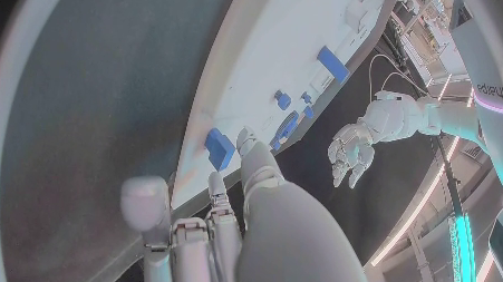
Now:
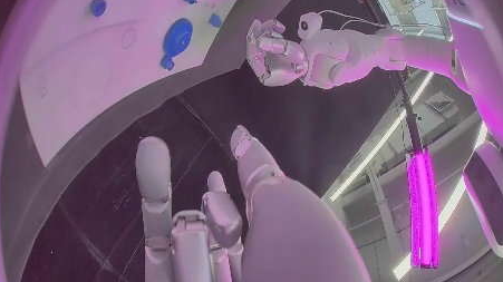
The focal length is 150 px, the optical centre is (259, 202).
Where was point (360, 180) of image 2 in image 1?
[402, 243]
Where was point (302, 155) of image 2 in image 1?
[350, 221]
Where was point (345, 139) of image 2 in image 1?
[390, 205]
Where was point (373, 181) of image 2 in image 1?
[414, 243]
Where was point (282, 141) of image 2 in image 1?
[332, 206]
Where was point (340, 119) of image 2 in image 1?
[386, 186]
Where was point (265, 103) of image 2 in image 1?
[319, 170]
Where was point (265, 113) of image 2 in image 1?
[318, 179]
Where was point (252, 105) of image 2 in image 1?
[307, 171]
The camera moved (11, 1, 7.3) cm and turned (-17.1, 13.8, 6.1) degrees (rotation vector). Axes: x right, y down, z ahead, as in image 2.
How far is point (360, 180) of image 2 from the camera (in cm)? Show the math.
In image 1: (402, 243)
Lens distortion: too large to triangulate
Estimated depth ≈ 258.6 cm
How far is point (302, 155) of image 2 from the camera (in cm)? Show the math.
In image 1: (350, 221)
Lens distortion: too large to triangulate
Estimated depth ≈ 118.3 cm
